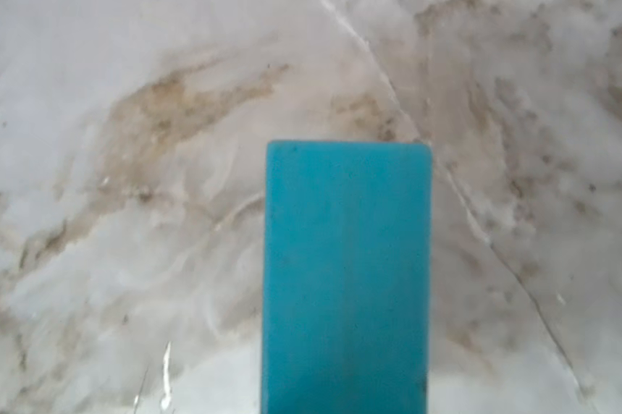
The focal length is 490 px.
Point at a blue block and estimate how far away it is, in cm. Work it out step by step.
Pixel: (346, 289)
Edge pixels: (262, 374), (426, 376)
Apparent size = sqrt((426 - 262)**2 + (376 - 374)**2) = 164 px
Actual size ~ 2.8 cm
Depth = focal length * actual size / apparent size = 490 * 2.8 / 164 = 8.4 cm
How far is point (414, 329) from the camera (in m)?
0.083
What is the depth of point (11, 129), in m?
0.149
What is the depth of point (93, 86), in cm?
14.9
